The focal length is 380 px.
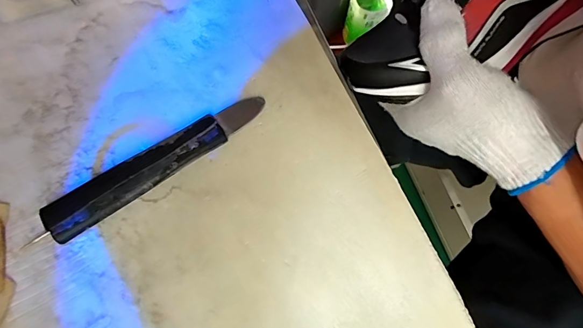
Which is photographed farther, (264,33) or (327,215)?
(264,33)

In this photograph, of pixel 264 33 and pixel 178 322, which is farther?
pixel 264 33

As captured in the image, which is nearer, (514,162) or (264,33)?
(514,162)

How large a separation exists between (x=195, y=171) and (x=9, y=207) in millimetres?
127

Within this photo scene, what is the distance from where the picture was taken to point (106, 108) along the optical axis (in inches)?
11.47

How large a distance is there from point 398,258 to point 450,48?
149 mm

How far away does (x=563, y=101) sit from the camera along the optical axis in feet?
1.102

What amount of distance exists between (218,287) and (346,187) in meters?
0.112

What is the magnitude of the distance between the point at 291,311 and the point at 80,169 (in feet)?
0.591

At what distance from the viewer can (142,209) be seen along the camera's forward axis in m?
0.267

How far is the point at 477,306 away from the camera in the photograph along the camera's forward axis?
40.7 cm

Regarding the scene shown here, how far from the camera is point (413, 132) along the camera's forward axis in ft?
1.024

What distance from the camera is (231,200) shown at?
10.71 inches

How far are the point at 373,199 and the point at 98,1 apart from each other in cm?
27.3

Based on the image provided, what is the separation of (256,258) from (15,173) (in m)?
0.182

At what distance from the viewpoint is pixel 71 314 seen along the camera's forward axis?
24.2cm

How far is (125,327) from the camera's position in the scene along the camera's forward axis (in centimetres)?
24.2

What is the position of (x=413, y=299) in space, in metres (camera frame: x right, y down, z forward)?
(0.082, 0.091, 0.255)

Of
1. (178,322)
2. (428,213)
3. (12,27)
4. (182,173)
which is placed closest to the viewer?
(178,322)

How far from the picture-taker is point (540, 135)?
25.4 cm

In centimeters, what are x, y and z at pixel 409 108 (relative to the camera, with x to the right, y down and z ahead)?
(9.4, -4.4, 30.2)

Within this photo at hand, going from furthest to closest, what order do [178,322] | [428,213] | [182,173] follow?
[428,213] → [182,173] → [178,322]

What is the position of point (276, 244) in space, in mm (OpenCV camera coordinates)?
(-10, 56, 262)
